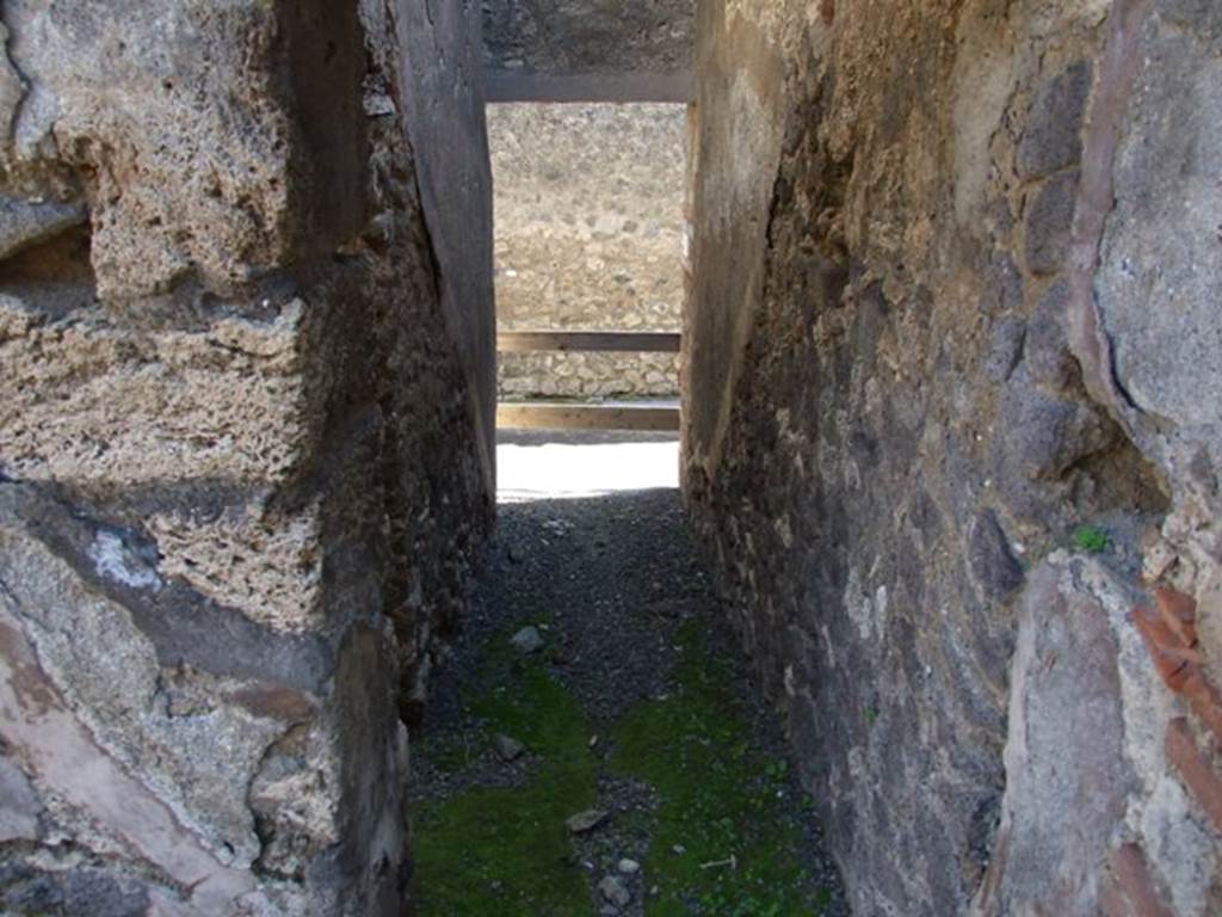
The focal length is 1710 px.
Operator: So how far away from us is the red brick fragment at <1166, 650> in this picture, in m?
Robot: ~2.314 m
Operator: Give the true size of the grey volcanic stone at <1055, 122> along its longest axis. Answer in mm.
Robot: ~182 mm
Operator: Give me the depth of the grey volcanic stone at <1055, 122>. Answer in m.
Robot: ~2.477 m
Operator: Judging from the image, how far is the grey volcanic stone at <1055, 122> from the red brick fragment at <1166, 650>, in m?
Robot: ~0.772 m
